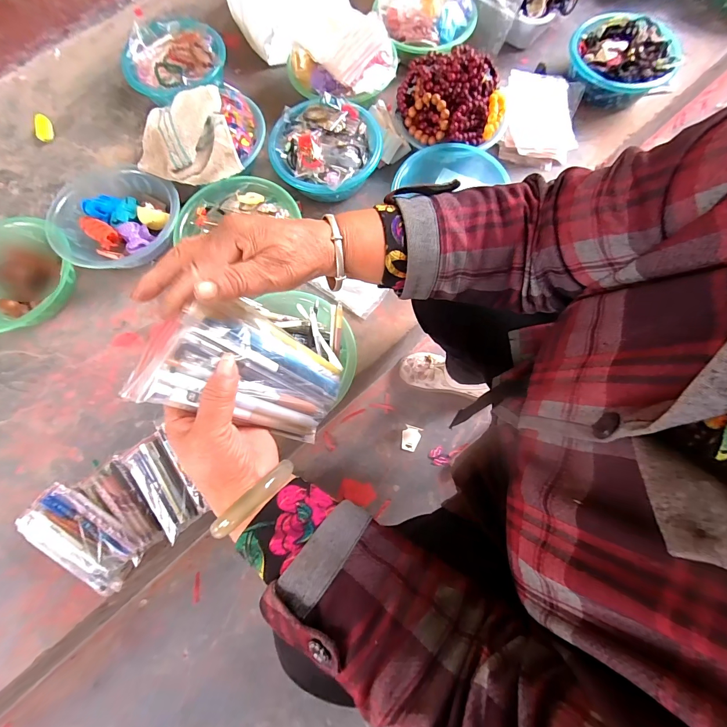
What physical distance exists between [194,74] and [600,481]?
1.037 m

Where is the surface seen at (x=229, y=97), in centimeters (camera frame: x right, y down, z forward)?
(-27.7, -54.8, 69.0)

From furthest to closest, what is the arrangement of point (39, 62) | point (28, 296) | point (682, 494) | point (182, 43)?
point (39, 62) > point (182, 43) > point (28, 296) > point (682, 494)

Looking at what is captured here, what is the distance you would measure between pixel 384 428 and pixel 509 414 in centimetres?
49.7

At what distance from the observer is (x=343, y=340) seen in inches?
23.43

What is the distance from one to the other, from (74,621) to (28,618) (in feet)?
0.274

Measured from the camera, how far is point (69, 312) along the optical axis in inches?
26.80

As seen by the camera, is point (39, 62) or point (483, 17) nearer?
point (483, 17)

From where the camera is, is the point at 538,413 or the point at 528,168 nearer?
the point at 538,413

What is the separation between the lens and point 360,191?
73.3cm

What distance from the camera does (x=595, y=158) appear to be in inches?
29.66

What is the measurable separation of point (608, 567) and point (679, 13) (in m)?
1.394

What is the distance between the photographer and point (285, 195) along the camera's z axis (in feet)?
2.172

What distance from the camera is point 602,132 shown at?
2.537 feet

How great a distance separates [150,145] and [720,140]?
0.838 metres

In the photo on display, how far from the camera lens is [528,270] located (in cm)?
30.6

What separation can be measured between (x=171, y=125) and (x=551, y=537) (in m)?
0.853

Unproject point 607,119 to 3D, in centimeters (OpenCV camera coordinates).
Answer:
(57.0, -57.0, 78.2)

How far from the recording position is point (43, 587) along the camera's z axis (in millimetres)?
558

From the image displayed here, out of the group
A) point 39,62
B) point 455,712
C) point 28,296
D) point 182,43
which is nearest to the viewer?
point 455,712

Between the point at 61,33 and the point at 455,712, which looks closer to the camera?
the point at 455,712

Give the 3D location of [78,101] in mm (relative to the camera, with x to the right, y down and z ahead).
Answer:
(-718, -659, 841)

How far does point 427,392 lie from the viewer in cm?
80.5
